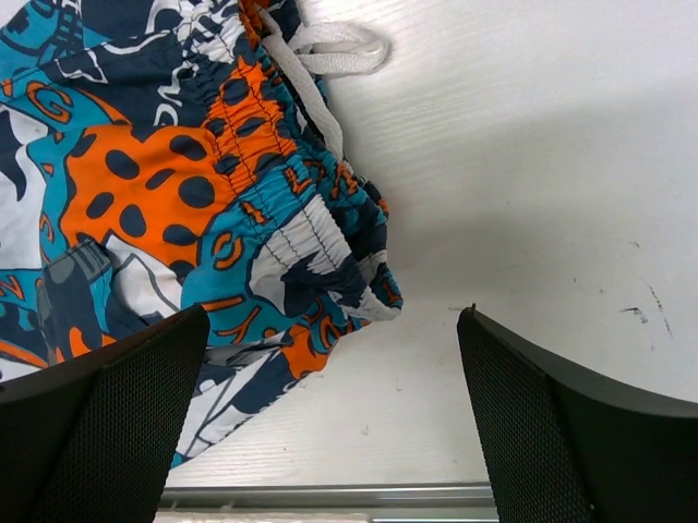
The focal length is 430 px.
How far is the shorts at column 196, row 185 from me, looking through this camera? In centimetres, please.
approximately 16.4 cm
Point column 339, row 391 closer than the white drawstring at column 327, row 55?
no
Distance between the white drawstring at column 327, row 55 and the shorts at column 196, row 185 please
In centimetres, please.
approximately 8.1 cm
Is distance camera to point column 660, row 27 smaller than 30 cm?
yes
